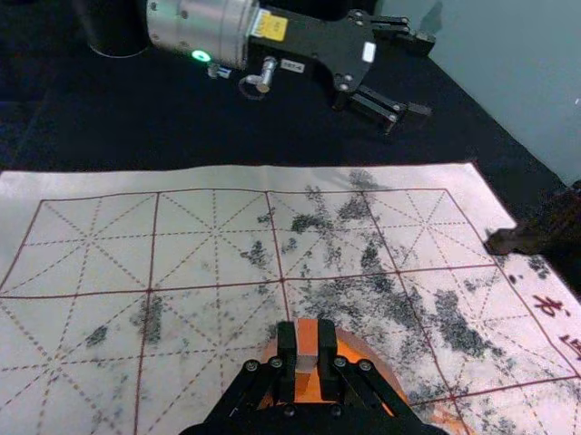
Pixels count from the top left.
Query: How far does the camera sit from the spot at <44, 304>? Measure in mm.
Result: 244 millimeters
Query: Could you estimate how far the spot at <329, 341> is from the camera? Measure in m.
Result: 0.146 meters
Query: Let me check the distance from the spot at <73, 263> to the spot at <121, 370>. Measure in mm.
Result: 97 millimeters
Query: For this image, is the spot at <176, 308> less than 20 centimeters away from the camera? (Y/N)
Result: N
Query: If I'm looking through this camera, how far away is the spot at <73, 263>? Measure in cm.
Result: 26.9 centimeters
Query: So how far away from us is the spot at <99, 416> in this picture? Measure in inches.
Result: 8.0 inches
